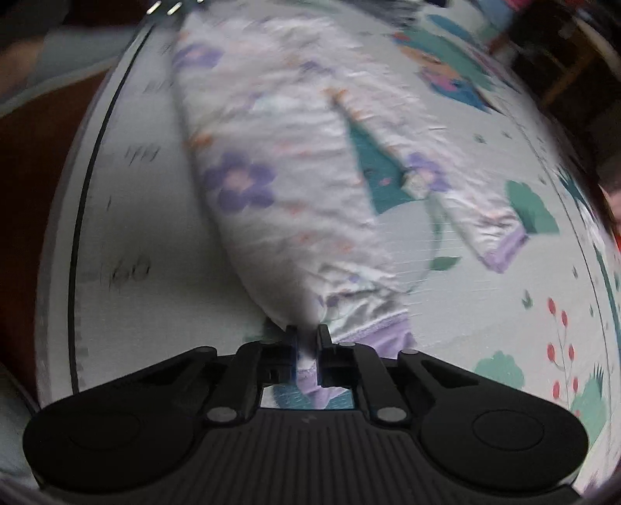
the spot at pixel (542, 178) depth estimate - 16.4 inches
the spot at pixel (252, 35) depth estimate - 9.8 inches
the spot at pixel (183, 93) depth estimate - 8.9 inches
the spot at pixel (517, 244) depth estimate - 11.6 inches
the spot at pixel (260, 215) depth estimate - 6.8 inches
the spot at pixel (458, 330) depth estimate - 8.7 inches
